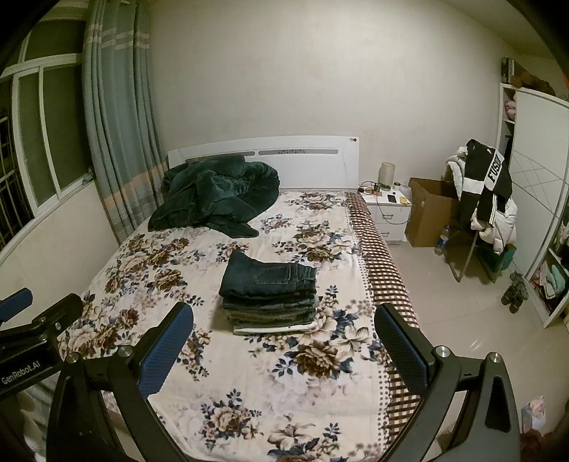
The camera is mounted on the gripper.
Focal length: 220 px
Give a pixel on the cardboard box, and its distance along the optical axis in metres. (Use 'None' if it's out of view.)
(430,217), 1.6 m
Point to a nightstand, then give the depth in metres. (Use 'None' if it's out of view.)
(389,213), 1.8 m
